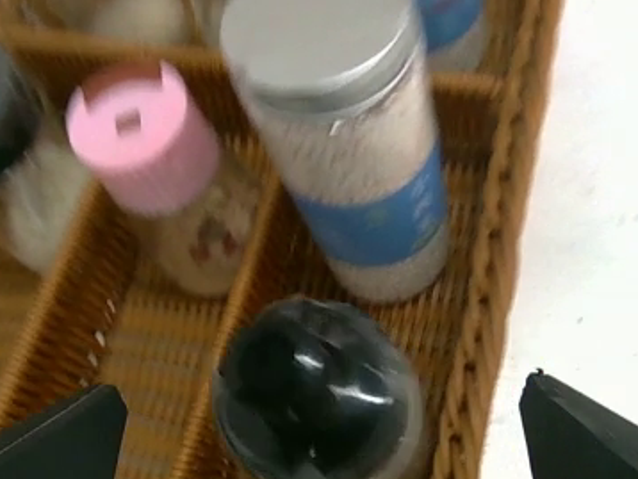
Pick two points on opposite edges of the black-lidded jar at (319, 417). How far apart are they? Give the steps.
Actual size ≈ 5.7 cm
Opposite edges: (255, 478), (397, 345)
Apparent size = √((397 − 255)² + (478 − 345)²) = 195 px
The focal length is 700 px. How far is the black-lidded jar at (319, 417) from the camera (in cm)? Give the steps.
Distance from the camera = focal length × actual size ÷ apparent size = 700 × 5.7 ÷ 195 = 20.5 cm
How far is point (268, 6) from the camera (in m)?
0.207
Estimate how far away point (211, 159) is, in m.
0.275
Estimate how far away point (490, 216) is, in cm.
27.5
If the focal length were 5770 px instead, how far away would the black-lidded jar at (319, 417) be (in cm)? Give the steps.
Distance from the camera = focal length × actual size ÷ apparent size = 5770 × 5.7 ÷ 195 = 168.7 cm
